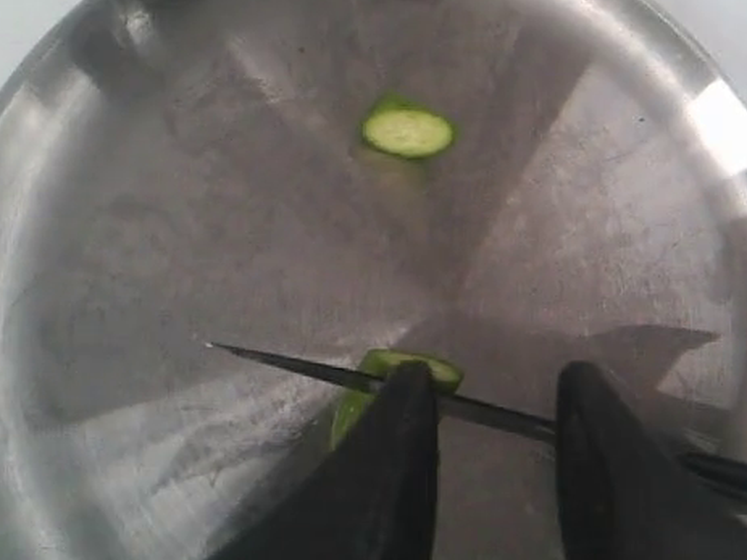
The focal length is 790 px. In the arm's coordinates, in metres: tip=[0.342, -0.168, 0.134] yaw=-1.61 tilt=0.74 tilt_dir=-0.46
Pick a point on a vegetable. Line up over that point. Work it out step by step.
Vegetable: pixel (402, 129)
Going straight down, the gripper lands at: (355, 436)
Error right in the picture ~ 0.008 m
Error up in the picture ~ 0.087 m
Picture right, in the arm's axes = (cos(yaw), sin(yaw)) = (cos(-1.61), sin(-1.61)) = (-0.039, -0.999)
Picture up, in the arm's axes = (-sin(yaw), cos(yaw)) = (0.999, -0.039)
Move = error right * picture right + error up * picture up = 0.008 * (-0.039, -0.999) + 0.087 * (0.999, -0.039) = (0.087, -0.011) m
New position = tip + move = (0.342, -0.168) + (0.087, -0.011) = (0.429, -0.179) m
Length of the move = sqrt(0.087**2 + (-0.011)**2) = 0.088 m
Already lined up (within 0.02 m)? 0.088 >= 0.02, so no
